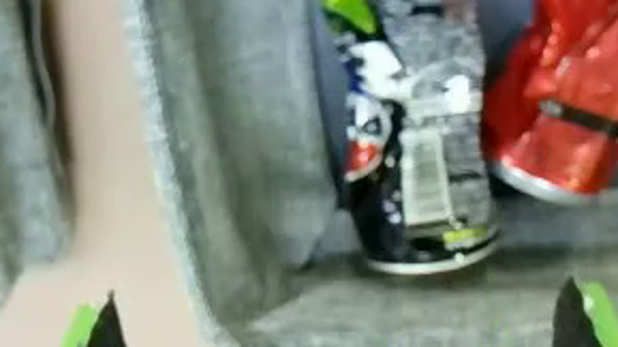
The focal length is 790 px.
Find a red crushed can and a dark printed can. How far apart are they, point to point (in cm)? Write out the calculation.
Red crushed can: at (604, 13), depth ≈ 24.2 cm
Dark printed can: at (411, 103), depth ≈ 25.2 cm
Difference across the image ≈ 6.9 cm
Depth difference = 25.2 - 24.2 = 1.0 cm
Total distance = √(difference across the image² + depth difference²) = √(6.9² + 1.0²) = 7.0 cm
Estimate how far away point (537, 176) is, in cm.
25.2
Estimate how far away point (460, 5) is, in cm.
25.0
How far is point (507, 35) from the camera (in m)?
0.283
